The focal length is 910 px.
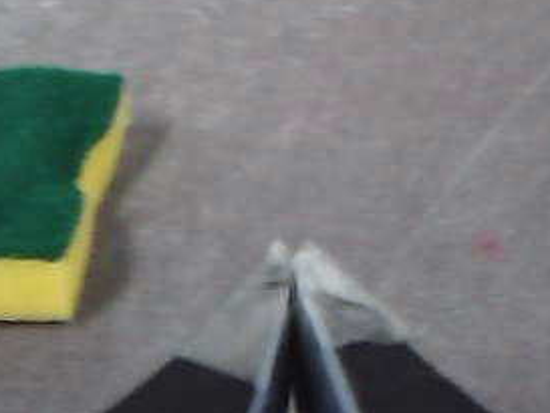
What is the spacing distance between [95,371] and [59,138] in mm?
88

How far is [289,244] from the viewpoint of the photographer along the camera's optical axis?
321mm

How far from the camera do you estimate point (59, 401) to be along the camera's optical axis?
0.909ft

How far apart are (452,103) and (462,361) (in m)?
0.137

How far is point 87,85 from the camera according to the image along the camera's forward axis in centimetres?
34.6

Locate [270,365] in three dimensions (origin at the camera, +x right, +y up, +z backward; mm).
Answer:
(0, -18, -106)

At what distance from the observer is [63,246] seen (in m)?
0.284

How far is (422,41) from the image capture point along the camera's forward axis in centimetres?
42.1

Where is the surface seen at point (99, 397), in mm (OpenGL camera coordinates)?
(-51, -56, -277)

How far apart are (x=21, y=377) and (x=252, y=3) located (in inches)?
9.61

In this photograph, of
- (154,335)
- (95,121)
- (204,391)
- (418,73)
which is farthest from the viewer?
(418,73)

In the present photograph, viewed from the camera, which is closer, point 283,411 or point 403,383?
point 403,383

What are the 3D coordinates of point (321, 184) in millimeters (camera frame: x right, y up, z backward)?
(18, 8, -346)

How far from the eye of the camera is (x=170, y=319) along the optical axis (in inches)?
11.76

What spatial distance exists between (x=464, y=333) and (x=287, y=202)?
8.6 centimetres

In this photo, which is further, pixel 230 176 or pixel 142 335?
pixel 230 176

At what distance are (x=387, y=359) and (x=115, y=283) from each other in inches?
8.82

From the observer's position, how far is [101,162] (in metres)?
0.341

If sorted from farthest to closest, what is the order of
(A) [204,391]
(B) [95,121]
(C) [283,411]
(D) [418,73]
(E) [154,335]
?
(D) [418,73] → (B) [95,121] → (E) [154,335] → (C) [283,411] → (A) [204,391]

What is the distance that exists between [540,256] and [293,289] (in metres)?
0.209

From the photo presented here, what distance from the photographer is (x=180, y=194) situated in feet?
1.136

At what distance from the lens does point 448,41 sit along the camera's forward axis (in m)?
0.419

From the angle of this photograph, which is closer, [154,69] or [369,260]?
[369,260]
